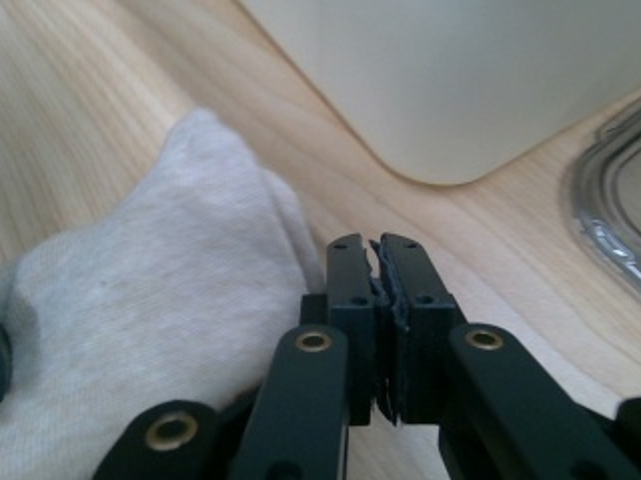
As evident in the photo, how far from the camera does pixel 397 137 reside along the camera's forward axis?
0.127 metres

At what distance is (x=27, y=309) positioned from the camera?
0.076 metres

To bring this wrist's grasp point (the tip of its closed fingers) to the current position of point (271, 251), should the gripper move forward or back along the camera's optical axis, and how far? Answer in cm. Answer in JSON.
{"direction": "back", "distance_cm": 3.4}

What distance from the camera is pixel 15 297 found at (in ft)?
0.253

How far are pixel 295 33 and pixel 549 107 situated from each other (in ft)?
0.274

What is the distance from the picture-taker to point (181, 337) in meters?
0.072

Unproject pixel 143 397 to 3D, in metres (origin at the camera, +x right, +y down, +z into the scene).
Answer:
(-0.027, 0.024, 0.068)

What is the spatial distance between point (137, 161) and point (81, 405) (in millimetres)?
91

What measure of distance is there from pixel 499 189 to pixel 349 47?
67 millimetres

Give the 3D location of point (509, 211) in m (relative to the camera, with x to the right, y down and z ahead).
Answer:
(0.061, -0.009, 0.138)

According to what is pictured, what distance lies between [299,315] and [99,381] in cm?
3.3

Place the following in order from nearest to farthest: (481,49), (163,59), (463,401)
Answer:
(463,401) < (481,49) < (163,59)

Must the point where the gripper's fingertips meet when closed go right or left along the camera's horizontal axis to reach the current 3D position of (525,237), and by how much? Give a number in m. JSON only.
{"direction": "right", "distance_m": 0.052}

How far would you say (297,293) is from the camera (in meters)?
0.080

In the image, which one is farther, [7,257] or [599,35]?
[7,257]

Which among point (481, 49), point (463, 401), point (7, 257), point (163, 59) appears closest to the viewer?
point (463, 401)

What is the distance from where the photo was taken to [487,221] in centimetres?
13.6

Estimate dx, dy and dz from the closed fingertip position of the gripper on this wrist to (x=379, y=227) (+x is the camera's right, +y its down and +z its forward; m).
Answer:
(0.006, -0.010, 0.021)

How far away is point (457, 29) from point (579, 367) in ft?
0.302

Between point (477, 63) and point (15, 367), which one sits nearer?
point (15, 367)

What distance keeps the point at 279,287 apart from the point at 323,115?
9.2 cm

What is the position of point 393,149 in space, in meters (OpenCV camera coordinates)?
(0.022, -0.028, 0.132)

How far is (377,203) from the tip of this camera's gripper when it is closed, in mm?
31

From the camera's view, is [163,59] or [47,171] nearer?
[47,171]

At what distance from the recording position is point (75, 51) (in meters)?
0.162

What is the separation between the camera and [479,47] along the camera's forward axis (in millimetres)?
88

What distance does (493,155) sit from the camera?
12.8 centimetres
